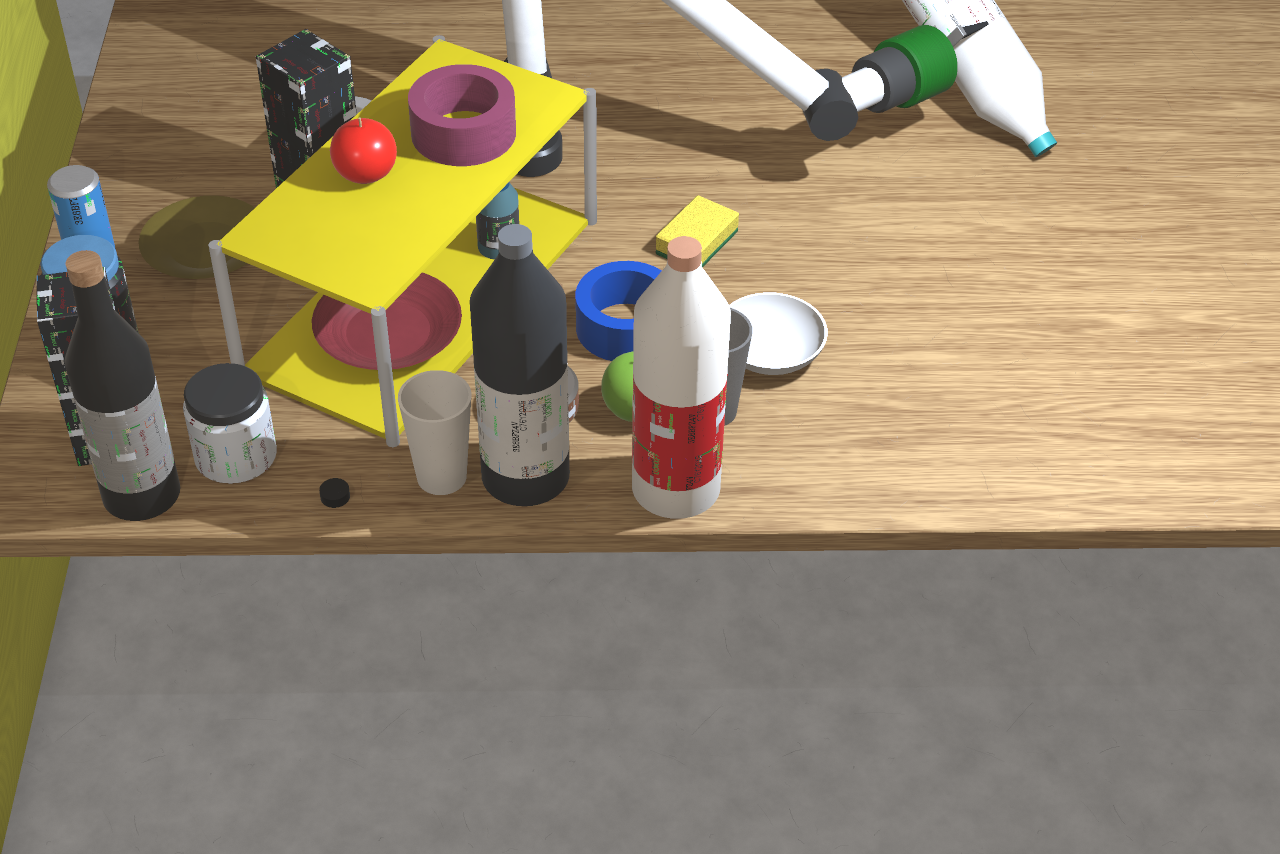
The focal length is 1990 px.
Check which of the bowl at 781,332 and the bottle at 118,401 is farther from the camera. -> bowl
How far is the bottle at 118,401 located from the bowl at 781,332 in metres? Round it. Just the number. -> 0.7
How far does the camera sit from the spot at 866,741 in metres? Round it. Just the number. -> 2.5
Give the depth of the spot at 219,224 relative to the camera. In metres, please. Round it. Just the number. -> 2.2
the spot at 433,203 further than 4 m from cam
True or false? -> False
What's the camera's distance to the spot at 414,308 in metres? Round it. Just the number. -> 2.1
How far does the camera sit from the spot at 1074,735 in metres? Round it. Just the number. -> 2.5
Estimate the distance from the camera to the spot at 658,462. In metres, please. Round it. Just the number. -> 1.9
